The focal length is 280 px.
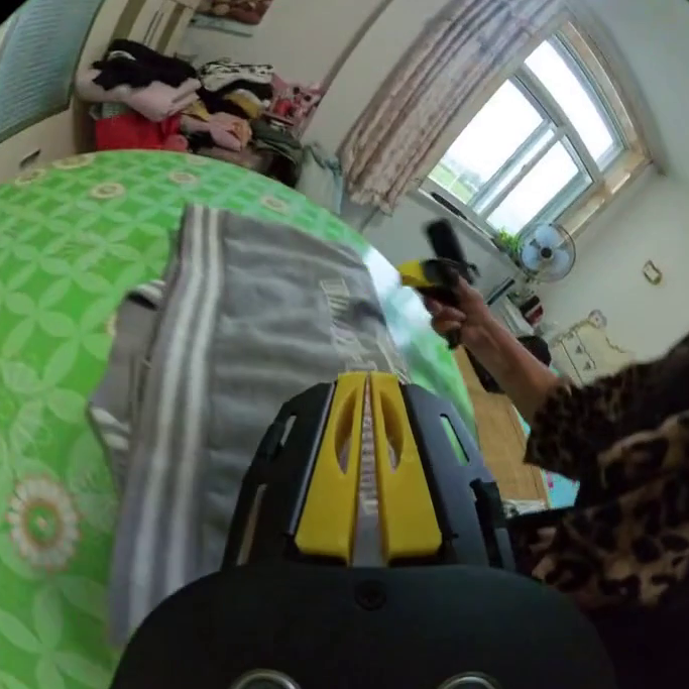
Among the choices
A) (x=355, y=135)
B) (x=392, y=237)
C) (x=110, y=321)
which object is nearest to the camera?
(x=110, y=321)

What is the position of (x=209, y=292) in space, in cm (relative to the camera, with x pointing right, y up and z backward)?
(-16.6, 6.7, -33.0)

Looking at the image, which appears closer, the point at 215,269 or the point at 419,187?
the point at 215,269

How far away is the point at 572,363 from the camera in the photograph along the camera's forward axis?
7.160 feet

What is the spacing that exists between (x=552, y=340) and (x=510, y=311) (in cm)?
53.6

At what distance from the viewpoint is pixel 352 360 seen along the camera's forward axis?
36.0 centimetres

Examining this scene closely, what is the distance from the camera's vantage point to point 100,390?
0.728ft

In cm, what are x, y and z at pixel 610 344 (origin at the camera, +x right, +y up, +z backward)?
(241.9, 8.1, -190.9)

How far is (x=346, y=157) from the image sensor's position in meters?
1.733

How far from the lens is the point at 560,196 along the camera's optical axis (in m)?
2.323

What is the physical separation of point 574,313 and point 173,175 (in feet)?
10.758

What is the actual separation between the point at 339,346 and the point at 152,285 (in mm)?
255

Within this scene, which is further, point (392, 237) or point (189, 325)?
point (392, 237)

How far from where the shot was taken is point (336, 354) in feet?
1.154

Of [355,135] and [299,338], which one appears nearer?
[299,338]

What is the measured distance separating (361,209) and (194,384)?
215.0 centimetres

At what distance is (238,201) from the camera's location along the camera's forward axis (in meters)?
0.592

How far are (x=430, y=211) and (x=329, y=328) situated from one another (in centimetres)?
224.5

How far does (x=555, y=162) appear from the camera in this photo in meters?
2.057

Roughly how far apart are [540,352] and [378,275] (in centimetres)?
169.1

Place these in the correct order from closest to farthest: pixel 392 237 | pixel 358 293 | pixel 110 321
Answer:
pixel 110 321
pixel 358 293
pixel 392 237

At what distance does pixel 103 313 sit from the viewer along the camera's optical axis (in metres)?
0.273

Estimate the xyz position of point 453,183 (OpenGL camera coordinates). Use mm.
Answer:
(1010, 1562, -2384)
